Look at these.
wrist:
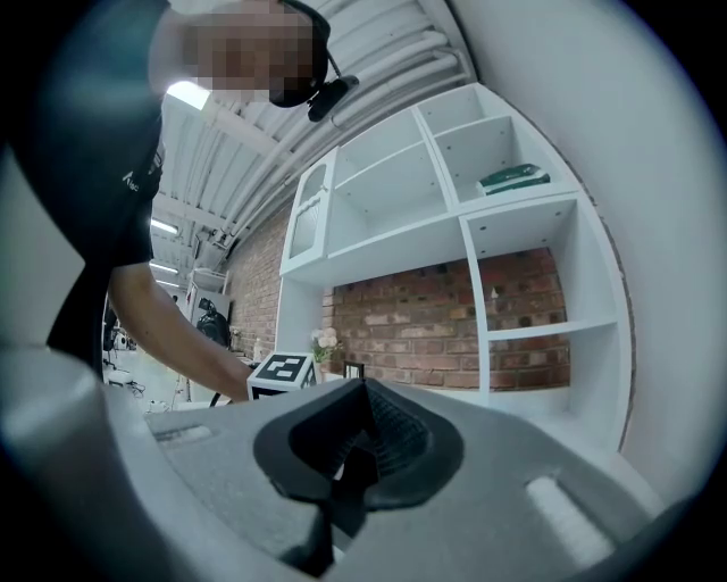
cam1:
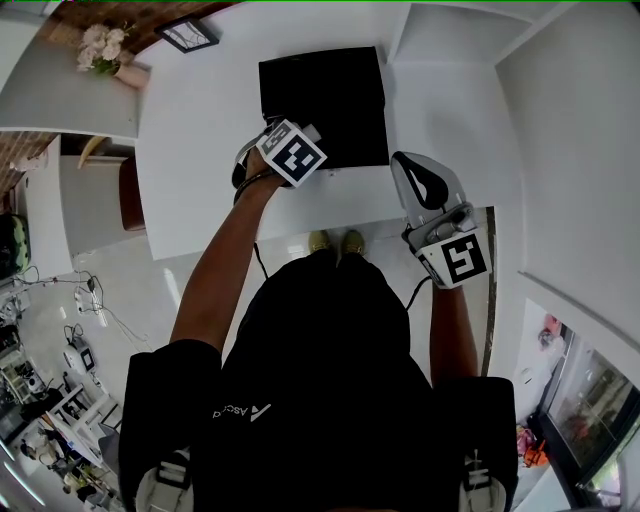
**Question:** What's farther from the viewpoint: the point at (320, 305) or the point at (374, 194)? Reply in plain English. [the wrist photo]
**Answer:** I think the point at (320, 305).

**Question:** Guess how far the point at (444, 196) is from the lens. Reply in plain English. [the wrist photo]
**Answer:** Close to 36.8 centimetres.

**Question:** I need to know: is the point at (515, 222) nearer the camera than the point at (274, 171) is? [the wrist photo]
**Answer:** Yes.

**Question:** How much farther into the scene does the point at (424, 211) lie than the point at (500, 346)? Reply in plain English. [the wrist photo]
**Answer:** By about 19.5 centimetres.

